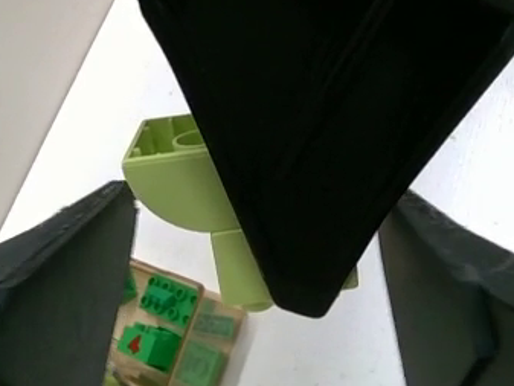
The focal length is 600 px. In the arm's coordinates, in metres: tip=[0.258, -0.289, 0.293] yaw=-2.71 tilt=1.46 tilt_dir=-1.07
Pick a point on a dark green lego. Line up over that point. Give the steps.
Dark green lego: pixel (170, 299)
Spot straight below the gripper: (250, 194)
Gap right in the picture ≈ -0.238 m
Gap up in the picture ≈ 0.069 m (measured parallel to the ground, though from here the point appears below the landing spot)
Picture right, in the arm's axes = (cos(yaw), sin(yaw)) = (cos(-2.71), sin(-2.71)) = (-0.908, -0.418)
Picture up, in the arm's axes = (-sin(yaw), cos(yaw)) = (0.418, -0.908)
Move = gap right × picture right + gap up × picture up = -0.238 × (-0.908, -0.418) + 0.069 × (0.418, -0.908) = (0.245, 0.037) m
New position = tip + move = (0.258, -0.289) + (0.245, 0.037) = (0.503, -0.252) m
Distance to move = √(0.245² + 0.037²) = 0.248 m
Lined up already (within 0.02 m)? 0.248 ≥ 0.02, so no
